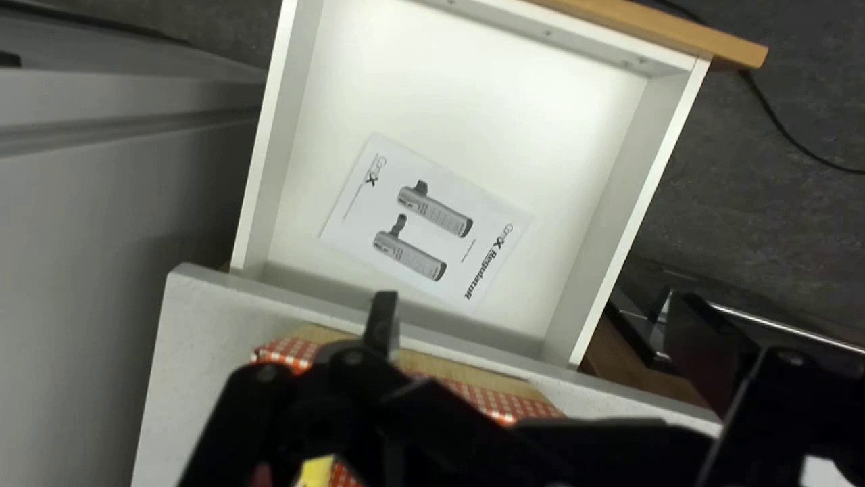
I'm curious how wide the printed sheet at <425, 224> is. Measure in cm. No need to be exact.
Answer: About 15cm, judging by the image.
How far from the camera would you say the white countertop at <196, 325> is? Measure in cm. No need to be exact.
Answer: I'd say 46cm.
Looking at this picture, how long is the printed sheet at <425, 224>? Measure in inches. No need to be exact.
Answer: close to 9in
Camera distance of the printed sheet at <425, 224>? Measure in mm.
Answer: 603mm from the camera.
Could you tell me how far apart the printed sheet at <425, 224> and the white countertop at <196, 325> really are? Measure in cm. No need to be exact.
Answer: Somewhere around 27cm.
